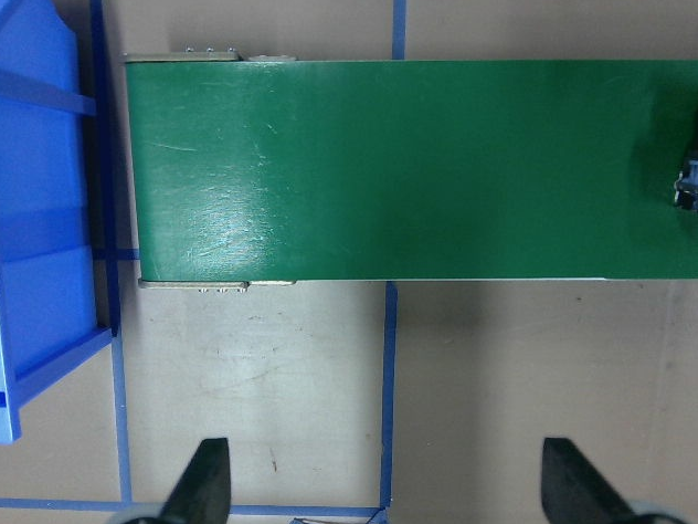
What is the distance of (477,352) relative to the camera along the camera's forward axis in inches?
17.60

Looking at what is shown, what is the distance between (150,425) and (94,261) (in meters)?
0.154

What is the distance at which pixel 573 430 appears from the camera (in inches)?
18.03

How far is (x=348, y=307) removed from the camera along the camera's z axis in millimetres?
442

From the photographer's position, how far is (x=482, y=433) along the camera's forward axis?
1.507 ft

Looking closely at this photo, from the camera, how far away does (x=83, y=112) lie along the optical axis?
0.391 meters

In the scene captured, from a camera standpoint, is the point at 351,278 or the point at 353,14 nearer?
the point at 351,278

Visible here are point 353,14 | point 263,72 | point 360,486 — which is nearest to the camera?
point 263,72

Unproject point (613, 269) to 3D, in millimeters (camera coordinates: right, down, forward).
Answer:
(187, 5, 361)

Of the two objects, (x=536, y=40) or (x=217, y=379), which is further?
(x=217, y=379)

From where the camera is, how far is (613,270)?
361 mm

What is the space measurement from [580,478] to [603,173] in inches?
11.12

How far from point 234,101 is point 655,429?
45.1 centimetres

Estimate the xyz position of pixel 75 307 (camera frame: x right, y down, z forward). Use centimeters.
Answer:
(-21.8, 3.7, 40.8)

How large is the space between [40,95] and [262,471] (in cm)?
35.1

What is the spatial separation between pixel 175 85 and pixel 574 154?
27.6 centimetres

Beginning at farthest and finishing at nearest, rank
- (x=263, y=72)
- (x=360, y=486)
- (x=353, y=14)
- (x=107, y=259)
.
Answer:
1. (x=360, y=486)
2. (x=107, y=259)
3. (x=353, y=14)
4. (x=263, y=72)

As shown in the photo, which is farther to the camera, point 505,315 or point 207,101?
point 505,315

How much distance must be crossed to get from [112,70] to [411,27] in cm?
24.2

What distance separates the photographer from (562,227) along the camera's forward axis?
0.357m

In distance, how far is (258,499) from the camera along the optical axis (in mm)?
472

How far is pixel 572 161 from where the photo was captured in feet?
1.150

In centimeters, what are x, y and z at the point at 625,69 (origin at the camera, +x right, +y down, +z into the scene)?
(18.4, -12.8, 34.0)
